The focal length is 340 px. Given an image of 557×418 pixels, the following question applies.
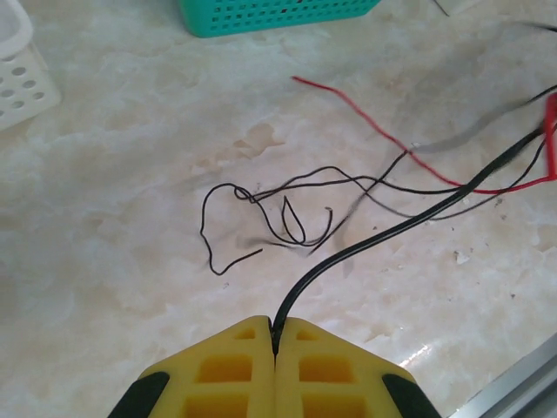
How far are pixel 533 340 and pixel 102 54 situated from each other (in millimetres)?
459

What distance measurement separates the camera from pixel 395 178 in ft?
1.055

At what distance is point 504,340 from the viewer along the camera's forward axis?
301 mm

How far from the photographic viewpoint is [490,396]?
28.4cm

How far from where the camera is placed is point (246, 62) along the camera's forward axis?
321 mm

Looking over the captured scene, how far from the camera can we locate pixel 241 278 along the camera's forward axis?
0.269 m

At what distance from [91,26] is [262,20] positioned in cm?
15.1

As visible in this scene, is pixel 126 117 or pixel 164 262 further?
pixel 126 117

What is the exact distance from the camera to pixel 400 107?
1.131 feet

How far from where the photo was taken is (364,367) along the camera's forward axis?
66 mm

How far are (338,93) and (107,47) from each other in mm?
214

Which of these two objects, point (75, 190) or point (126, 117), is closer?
point (75, 190)

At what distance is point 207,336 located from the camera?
253 mm

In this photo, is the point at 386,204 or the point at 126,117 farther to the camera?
the point at 386,204

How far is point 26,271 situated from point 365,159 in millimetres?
288

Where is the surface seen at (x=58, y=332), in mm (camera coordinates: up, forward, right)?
(-83, 234, -148)

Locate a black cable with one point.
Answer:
(365, 244)

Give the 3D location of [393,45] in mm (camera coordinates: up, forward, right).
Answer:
(178, 365, 130)
